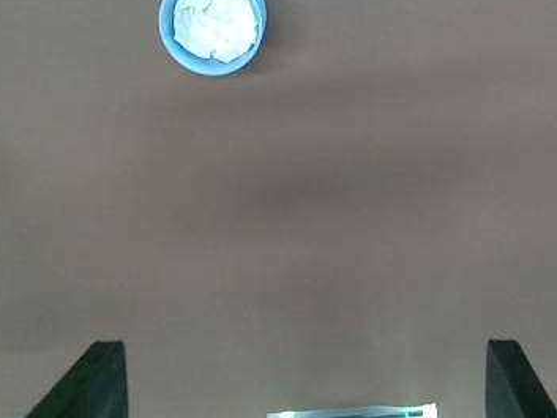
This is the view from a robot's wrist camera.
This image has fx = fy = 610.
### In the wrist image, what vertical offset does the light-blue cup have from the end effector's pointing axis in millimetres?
77 millimetres up.

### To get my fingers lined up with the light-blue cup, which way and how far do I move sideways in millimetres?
102 millimetres left.

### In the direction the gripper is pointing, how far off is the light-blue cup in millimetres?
323 millimetres.

